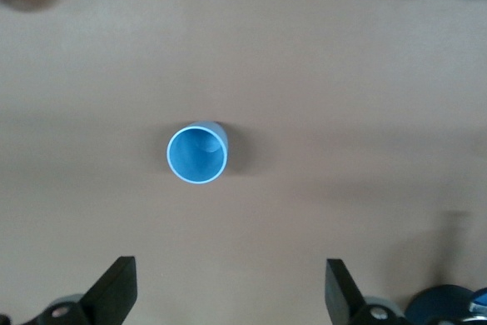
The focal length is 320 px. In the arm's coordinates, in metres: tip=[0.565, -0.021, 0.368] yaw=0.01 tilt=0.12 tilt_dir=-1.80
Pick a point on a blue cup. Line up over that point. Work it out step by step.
Blue cup: pixel (196, 153)
Where the gripper would land: (252, 133)
Offset right in the image ≈ -0.087 m
Offset up in the image ≈ -0.027 m
Image right, in the arm's axes = (cos(yaw), sin(yaw)) = (cos(0.01), sin(0.01)) = (1.000, 0.010)
Image up, in the arm's axes = (-sin(yaw), cos(yaw)) = (-0.010, 1.000)
Move = offset right × image right + offset up × image up = -0.087 × (1.000, 0.010) + (-0.027) × (-0.010, 1.000) = (-0.087, -0.028) m
New position = tip + move = (0.565, -0.021) + (-0.087, -0.028) = (0.478, -0.049) m
Length of the move = √((-0.087)² + (-0.028)²) = 0.091 m
Lined up before the move (within 0.02 m)? 0.091 ≥ 0.02, so no
